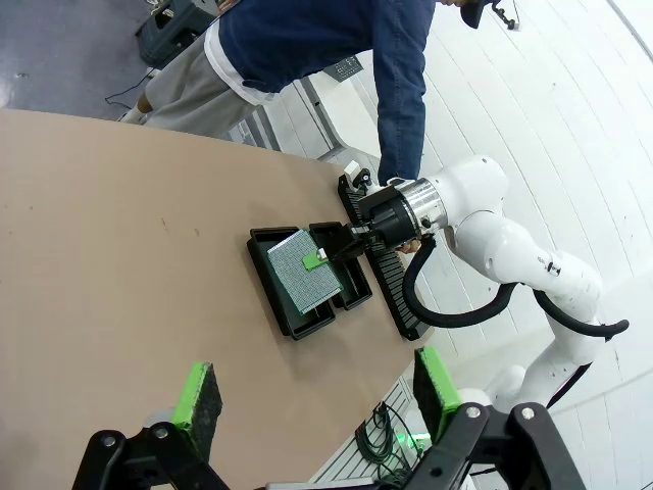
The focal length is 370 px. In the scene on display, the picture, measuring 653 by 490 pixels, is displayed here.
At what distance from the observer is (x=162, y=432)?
91 millimetres

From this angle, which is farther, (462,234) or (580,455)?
(580,455)

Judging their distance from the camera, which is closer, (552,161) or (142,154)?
(142,154)

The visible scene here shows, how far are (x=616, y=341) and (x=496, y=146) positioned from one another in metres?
1.27

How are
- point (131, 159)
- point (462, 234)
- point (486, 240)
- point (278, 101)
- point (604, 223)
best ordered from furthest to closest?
point (278, 101), point (604, 223), point (462, 234), point (486, 240), point (131, 159)

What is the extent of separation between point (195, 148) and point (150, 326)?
0.32m

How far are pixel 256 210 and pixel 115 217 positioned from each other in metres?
0.28

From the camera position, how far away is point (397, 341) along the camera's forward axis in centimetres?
89.4

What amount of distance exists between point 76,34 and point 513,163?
2.47m

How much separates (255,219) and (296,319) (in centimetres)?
18.6

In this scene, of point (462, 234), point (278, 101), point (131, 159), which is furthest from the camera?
point (278, 101)

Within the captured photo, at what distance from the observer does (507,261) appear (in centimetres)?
49.1

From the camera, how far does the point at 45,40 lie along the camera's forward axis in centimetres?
122.7

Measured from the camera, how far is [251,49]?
2.806ft

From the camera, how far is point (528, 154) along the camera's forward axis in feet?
5.57

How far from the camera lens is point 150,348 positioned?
1.238 feet

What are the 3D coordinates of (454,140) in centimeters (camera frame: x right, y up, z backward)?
(71.1, 60.8, -190.1)

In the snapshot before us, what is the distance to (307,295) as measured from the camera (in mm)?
575

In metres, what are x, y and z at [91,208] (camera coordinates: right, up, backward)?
(-0.281, 0.050, -0.379)

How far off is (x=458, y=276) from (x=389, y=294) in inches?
46.77

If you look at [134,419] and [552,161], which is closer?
[134,419]

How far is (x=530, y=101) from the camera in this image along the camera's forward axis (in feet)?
5.41

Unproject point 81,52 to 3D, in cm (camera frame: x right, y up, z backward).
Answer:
(-127.3, 102.7, -141.5)
